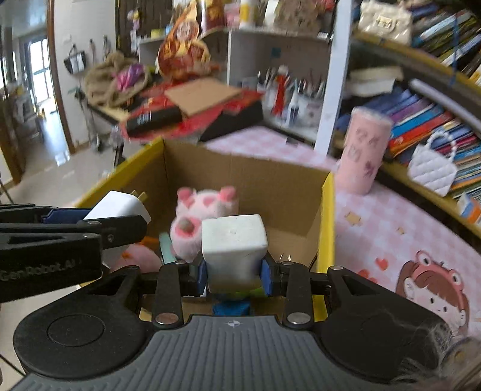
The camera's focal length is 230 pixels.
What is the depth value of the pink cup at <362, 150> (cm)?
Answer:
Roughly 36.6 cm from the viewpoint.
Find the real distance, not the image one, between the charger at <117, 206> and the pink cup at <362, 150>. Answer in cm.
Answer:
The distance is about 40.7 cm.
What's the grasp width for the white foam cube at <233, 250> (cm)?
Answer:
3.4 cm, roughly.
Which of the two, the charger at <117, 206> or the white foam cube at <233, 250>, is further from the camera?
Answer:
I think the charger.
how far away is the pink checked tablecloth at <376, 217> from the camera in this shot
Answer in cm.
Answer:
About 36.9 cm from the camera.
